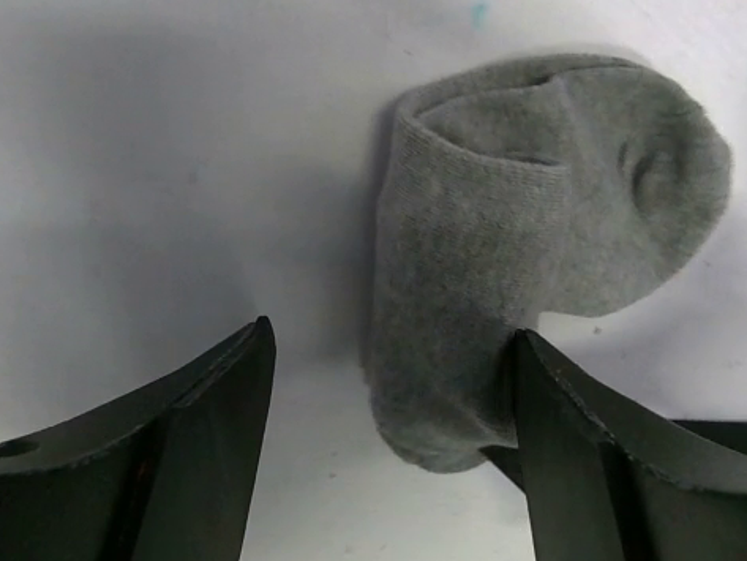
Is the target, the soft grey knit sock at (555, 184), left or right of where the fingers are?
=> Right
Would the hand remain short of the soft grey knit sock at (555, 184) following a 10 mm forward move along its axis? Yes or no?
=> Yes
